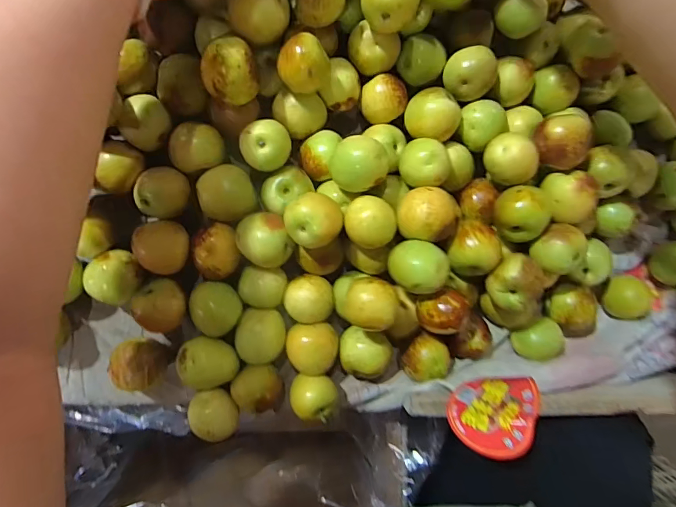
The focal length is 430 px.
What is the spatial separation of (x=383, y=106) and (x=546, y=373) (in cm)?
25.4

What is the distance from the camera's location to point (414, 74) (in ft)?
1.129

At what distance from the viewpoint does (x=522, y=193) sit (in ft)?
1.033

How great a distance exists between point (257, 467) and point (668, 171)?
545mm

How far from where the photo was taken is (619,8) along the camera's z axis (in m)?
0.244

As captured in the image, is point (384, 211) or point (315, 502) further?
point (315, 502)

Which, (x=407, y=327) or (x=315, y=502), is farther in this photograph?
(x=315, y=502)

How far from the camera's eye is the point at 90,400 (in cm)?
35.0

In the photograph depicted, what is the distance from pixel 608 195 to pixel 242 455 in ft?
1.685

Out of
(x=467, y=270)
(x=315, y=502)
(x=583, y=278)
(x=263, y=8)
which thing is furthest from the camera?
(x=315, y=502)

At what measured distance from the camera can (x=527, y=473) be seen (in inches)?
15.23

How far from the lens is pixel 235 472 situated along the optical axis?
1.739ft

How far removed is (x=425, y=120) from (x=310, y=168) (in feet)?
0.312

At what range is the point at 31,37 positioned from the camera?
182mm

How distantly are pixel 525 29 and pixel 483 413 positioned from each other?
0.990ft

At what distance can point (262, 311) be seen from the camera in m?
0.338

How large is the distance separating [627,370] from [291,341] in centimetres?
29.6

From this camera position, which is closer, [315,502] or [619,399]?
[619,399]

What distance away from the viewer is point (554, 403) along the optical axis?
348 mm

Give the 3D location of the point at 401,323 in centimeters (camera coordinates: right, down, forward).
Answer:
(5.1, 5.7, 34.7)

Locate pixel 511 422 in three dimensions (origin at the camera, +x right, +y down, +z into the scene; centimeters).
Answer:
(14.0, 13.6, 34.4)

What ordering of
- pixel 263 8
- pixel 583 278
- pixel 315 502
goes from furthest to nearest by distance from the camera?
pixel 315 502
pixel 583 278
pixel 263 8

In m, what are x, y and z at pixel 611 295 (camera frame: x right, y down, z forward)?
(0.251, 0.039, 0.391)
